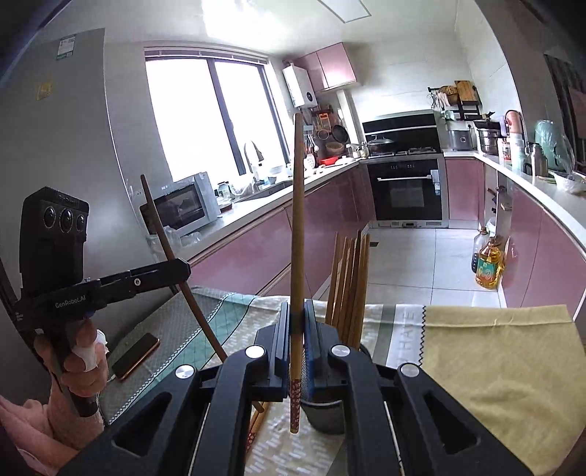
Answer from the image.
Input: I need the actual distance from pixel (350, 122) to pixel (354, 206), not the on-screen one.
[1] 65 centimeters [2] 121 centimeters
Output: [2] 121 centimeters
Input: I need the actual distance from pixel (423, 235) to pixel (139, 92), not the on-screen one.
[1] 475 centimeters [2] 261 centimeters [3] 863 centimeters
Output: [2] 261 centimeters
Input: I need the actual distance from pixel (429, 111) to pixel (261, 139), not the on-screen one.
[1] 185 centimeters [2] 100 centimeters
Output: [1] 185 centimeters
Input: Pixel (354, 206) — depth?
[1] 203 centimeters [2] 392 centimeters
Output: [1] 203 centimeters
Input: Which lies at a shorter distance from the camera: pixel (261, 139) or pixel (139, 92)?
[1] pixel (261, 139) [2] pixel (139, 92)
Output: [2] pixel (139, 92)
